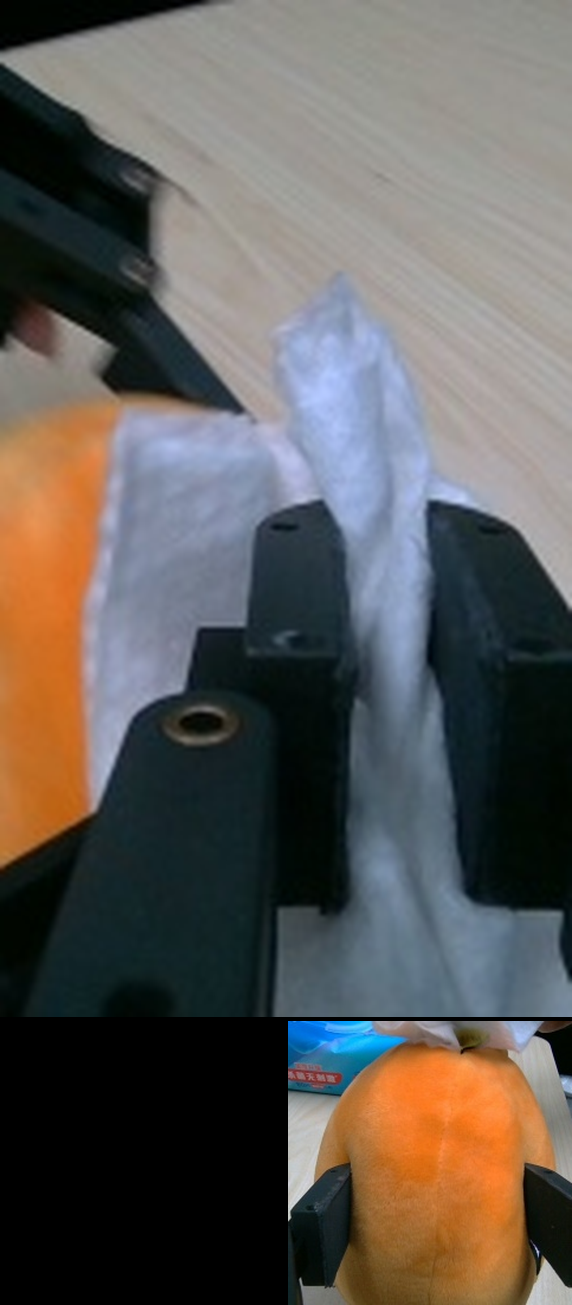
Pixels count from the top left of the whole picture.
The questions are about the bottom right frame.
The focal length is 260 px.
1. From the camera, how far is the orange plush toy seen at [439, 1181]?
68mm
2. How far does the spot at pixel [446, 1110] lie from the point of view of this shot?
74mm
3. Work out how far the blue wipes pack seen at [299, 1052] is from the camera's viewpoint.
220mm
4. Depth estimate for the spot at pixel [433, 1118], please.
73mm
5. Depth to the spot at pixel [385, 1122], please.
74mm
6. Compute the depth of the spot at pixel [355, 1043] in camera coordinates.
220mm
